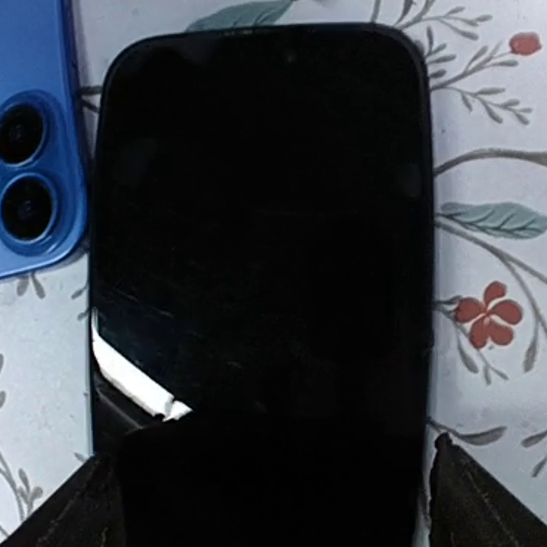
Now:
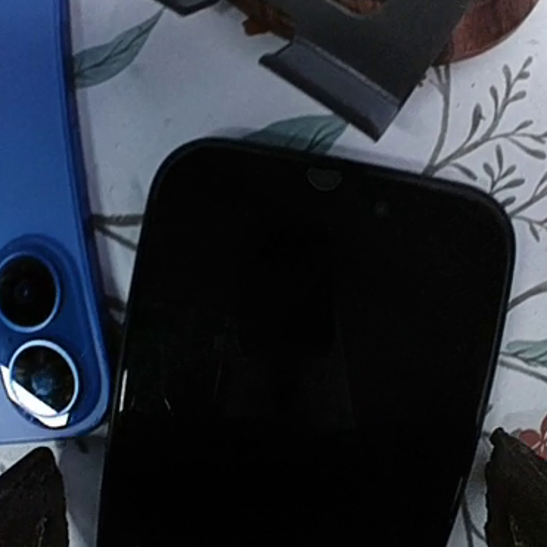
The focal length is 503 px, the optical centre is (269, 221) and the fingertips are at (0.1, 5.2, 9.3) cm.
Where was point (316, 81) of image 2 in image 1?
out of view
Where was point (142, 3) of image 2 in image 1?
out of view
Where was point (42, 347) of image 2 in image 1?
[28, 177]
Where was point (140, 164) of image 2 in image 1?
[112, 45]
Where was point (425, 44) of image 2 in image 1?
out of view
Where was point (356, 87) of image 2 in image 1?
out of view
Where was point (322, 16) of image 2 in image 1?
out of view
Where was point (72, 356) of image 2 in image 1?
[53, 181]
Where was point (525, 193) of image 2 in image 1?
[456, 68]
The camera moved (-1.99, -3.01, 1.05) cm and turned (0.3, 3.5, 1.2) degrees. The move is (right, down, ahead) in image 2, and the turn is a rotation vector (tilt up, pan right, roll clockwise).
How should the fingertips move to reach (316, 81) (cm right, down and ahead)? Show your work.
Same point in image 1: out of view, so can't triangulate
Depth: about 8.4 cm
Right of the camera = (x - centre x) * depth / focal length = (316 - 269) * 8.4 / 503 = 0.8 cm
Down from the camera = (y - centre y) * depth / focal length = (81 - 221) * 8.4 / 503 = -2.3 cm
From the fingertips = (right, down, depth) - fingertips = (0.8, -2.3, 8.4) - (0.1, 5.2, 9.3) = (0.7, -7.5, -0.9) cm
If I closed now, would that point be between the fingertips? no
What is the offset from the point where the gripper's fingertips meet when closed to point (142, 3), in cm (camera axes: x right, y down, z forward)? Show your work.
Same point in image 1: out of view, so can't triangulate
Depth: about 10.6 cm
Right of the camera: about -2.9 cm
Down from the camera: about -5.0 cm
From the fingertips = (right, down, depth) - fingertips = (-2.9, -5.0, 10.6) - (0.1, 5.2, 9.3) = (-3.0, -10.2, 1.3) cm
If I closed now, would that point be between the fingertips? no
